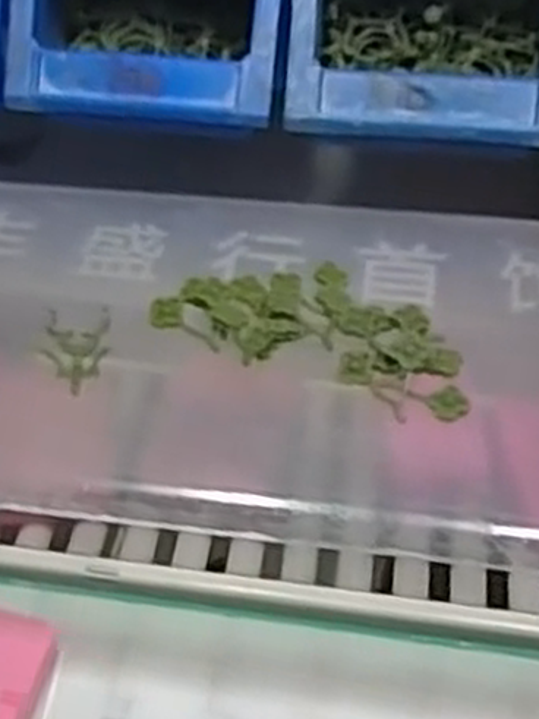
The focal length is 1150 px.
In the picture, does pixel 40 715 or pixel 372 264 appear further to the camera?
pixel 372 264

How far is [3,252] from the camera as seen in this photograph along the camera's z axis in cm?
48.0

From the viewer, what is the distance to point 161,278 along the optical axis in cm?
46.7

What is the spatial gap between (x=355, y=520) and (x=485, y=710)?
0.10 m

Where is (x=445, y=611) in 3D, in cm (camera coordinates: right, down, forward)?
(7.0, 10.1, 47.3)

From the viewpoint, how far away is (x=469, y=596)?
1.594ft

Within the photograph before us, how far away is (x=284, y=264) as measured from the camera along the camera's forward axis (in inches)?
18.59

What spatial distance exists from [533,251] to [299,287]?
10.1 centimetres

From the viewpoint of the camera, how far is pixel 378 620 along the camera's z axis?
0.46 metres

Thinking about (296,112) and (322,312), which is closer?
(322,312)

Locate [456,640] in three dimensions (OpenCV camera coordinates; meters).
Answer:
(0.071, 0.108, 0.454)

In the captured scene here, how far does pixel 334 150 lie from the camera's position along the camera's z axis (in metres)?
0.71

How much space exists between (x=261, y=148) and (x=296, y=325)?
301 mm

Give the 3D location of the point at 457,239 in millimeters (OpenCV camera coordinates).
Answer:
(78, -50, 484)

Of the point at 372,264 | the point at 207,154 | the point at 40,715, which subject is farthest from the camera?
the point at 207,154

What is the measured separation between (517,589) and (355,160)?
31.1cm

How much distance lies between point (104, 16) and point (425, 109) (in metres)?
0.17

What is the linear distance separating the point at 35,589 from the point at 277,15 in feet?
0.86

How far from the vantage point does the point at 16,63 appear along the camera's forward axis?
1.650ft

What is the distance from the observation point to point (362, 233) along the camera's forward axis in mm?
492

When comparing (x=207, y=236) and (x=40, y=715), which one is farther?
(x=207, y=236)

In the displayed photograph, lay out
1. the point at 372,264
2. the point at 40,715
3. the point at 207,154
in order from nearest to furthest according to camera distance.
the point at 40,715, the point at 372,264, the point at 207,154

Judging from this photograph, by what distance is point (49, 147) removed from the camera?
0.71 meters
